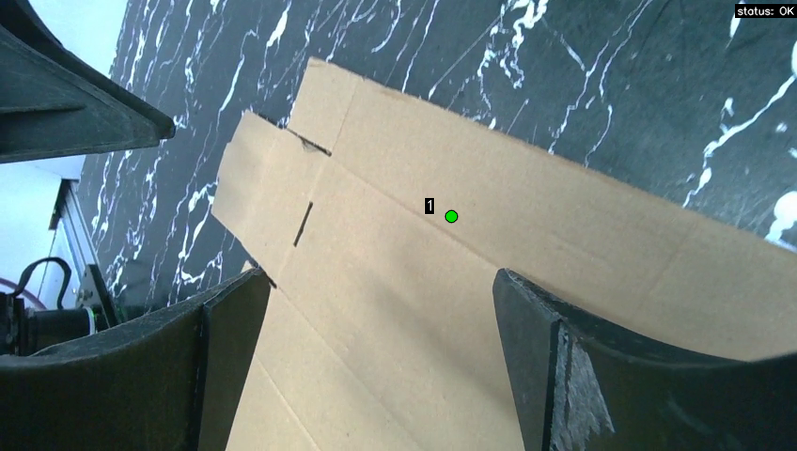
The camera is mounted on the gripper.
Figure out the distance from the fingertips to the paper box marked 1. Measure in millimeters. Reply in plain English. Distance from the claw tips to the paper box marked 1 is estimated at 53 mm.
